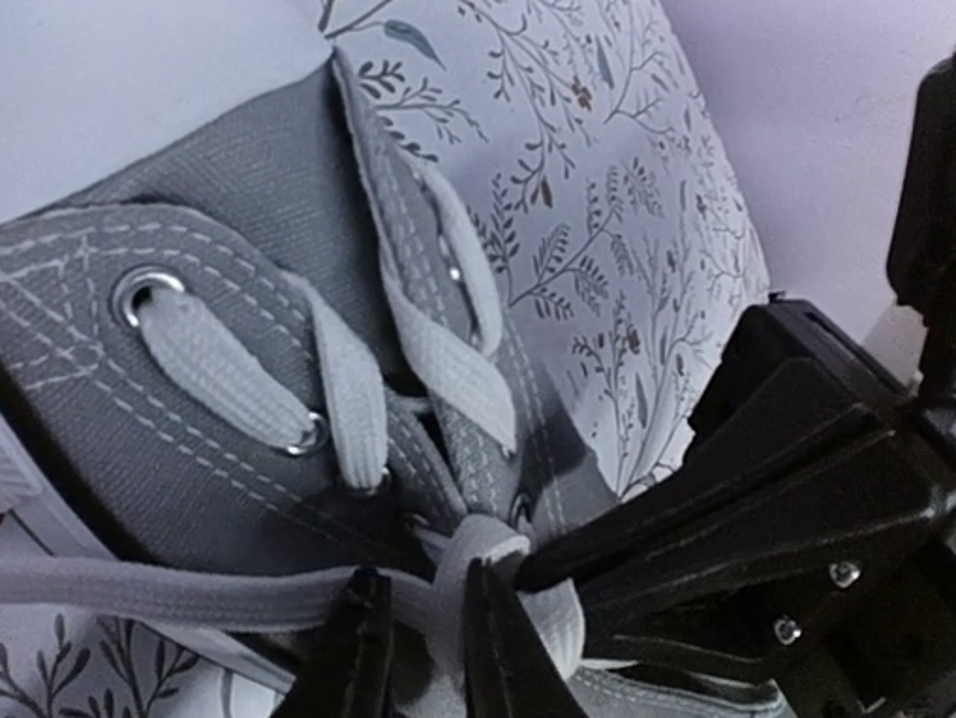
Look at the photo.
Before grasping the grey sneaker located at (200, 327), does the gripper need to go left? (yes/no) yes
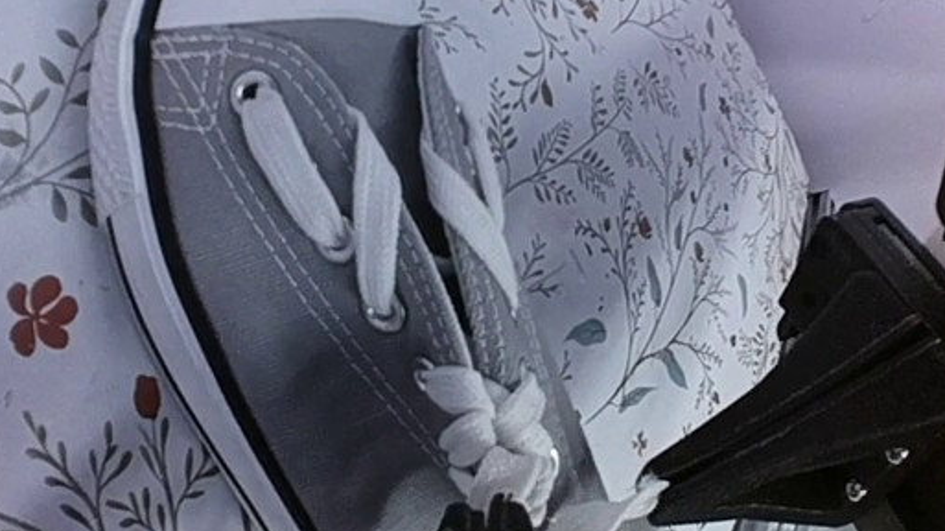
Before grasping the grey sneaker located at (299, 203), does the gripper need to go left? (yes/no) yes
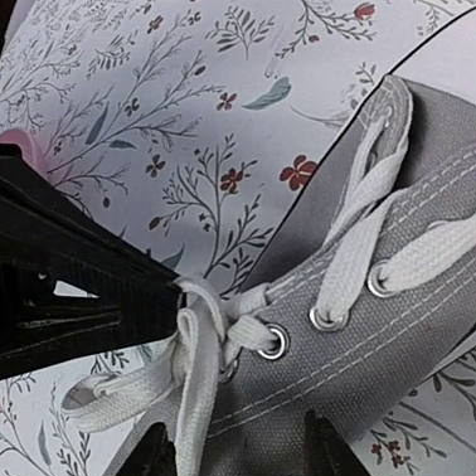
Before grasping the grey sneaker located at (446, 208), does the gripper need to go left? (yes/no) no
